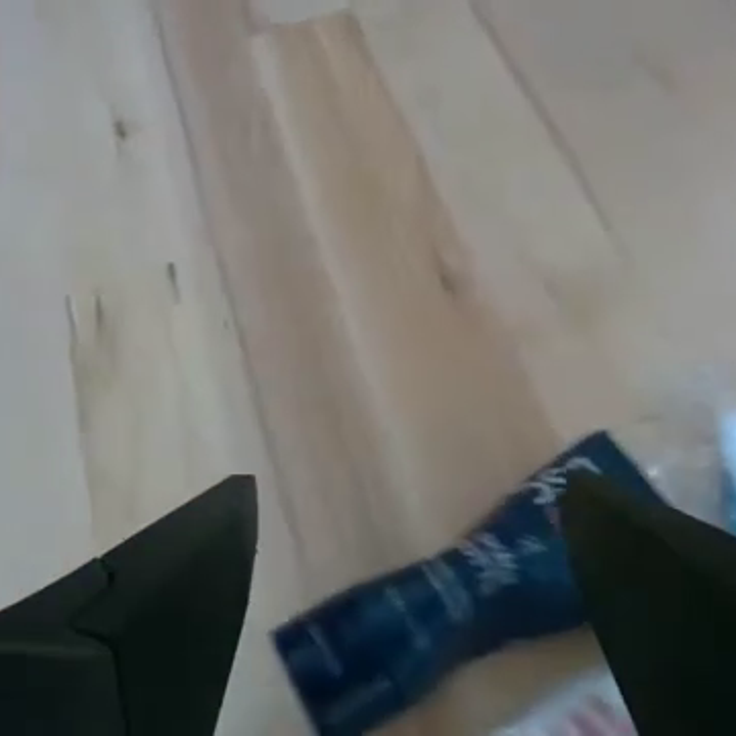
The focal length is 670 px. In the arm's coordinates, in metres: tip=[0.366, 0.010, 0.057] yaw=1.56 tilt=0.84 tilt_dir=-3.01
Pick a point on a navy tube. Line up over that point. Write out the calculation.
Navy tube: pixel (461, 602)
Going straight down, the gripper lands at: (436, 549)
Error right in the image: about 0.005 m
Error up in the image: about -0.012 m
Image right, in the arm's axes = (cos(yaw), sin(yaw)) = (cos(1.56), sin(1.56)) = (0.011, 1.000)
Image up, in the arm's axes = (-sin(yaw), cos(yaw)) = (-1.000, 0.011)
Move = error right * image right + error up * image up = 0.005 * (0.011, 1.000) + (-0.012) * (-1.000, 0.011) = (0.012, 0.005) m
Target = tip + move = (0.366, 0.010) + (0.012, 0.005) = (0.378, 0.015) m
Distance to move = sqrt(0.012^2 + 0.005^2) = 0.013 m
Lined up before the move (within 0.02 m)? 0.013 < 0.02, so yes
